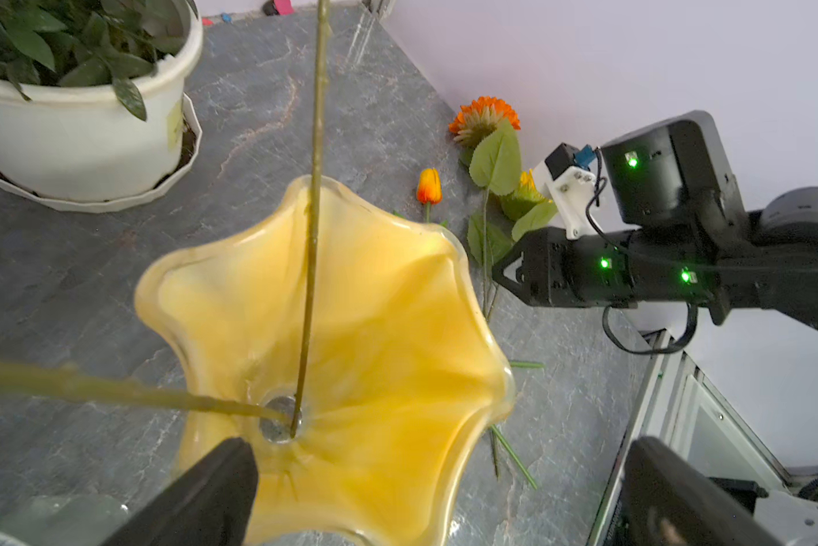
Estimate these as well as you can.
How far from the tips of my gripper is the yellow vase? Measure in centimeters. No need to be exact. Don't use digits.
Eleven centimetres

How far does the hand need to go straight ahead to be even with the leafy potted plant? Measure in centimeters. No need to be exact. Don't use digits.
Eighteen centimetres

vertical offset, wrist-cam image, gripper line to the leafy potted plant
Measure in centimeters. No need to be exact. Don't use digits.
Ten centimetres up

The leafy potted plant, relative to the gripper: left side or right side?
Left

